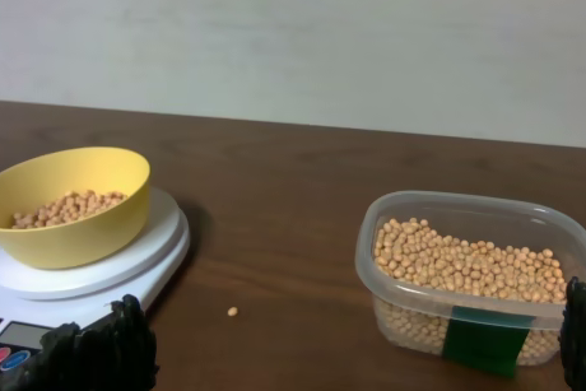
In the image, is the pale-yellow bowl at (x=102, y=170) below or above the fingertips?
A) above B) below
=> A)
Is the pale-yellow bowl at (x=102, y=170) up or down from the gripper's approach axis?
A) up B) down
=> B)
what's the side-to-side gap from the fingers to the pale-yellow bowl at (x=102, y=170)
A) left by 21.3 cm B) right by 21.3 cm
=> A)
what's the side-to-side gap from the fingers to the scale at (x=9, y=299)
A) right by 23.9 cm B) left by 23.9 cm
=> B)
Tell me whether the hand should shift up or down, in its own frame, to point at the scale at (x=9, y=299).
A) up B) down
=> B)
